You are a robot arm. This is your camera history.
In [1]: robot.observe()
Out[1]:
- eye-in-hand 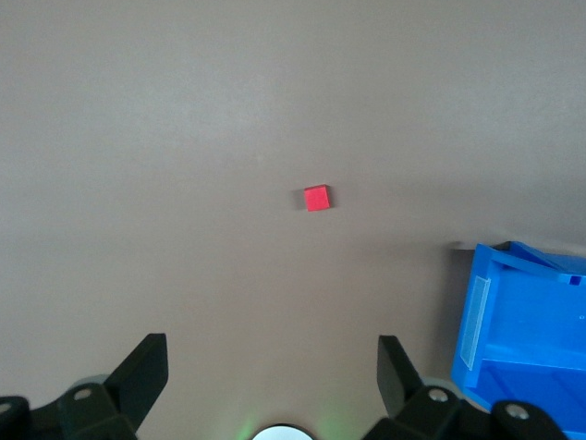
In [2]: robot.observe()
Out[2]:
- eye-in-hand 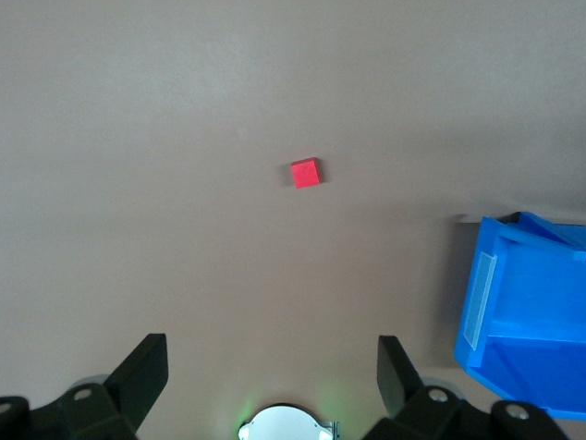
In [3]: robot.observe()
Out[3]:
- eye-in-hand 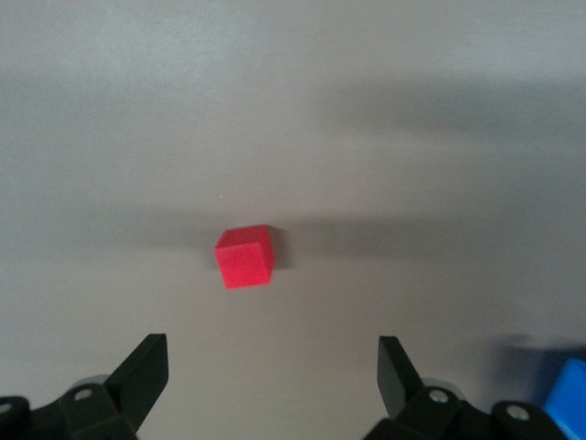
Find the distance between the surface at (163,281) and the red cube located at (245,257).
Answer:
9.8 cm
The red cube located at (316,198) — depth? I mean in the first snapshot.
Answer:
58.6 cm
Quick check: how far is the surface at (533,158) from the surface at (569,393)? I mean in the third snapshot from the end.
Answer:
38.5 cm
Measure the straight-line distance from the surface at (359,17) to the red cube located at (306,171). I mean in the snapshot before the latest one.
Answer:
21.8 cm
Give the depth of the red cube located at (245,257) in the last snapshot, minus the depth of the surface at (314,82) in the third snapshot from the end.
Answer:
-31.4 cm
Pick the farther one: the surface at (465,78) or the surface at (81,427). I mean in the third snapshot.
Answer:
The surface at (465,78)
